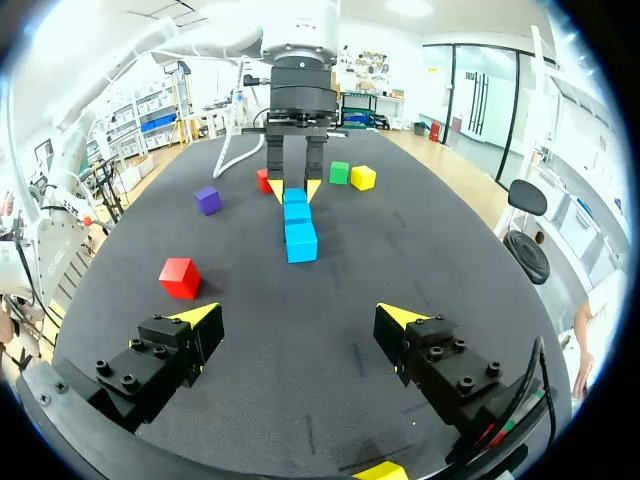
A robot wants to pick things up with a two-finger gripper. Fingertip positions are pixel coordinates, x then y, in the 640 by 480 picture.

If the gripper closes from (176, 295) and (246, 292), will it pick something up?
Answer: No

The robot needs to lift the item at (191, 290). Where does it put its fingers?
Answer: [[158, 282], [208, 296]]

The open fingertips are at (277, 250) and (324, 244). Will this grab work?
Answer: Yes

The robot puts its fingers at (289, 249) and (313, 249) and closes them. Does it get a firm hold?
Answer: No

